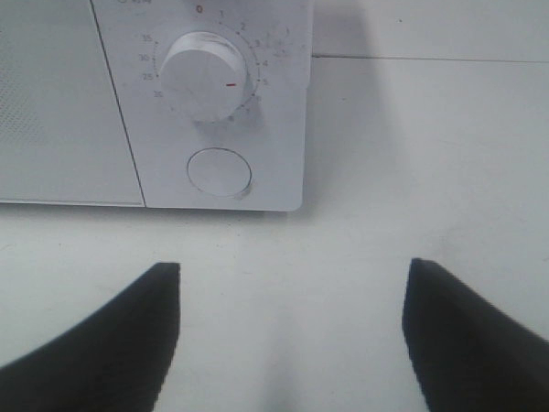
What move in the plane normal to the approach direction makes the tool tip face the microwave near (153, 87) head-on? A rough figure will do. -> 6 cm left, 3 cm up
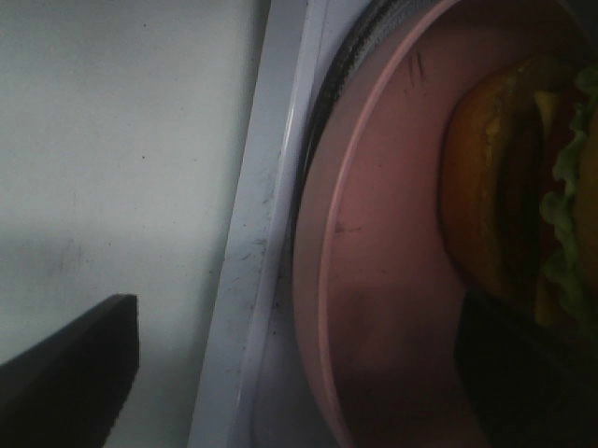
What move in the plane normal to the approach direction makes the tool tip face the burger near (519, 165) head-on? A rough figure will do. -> 9 cm right, 2 cm up
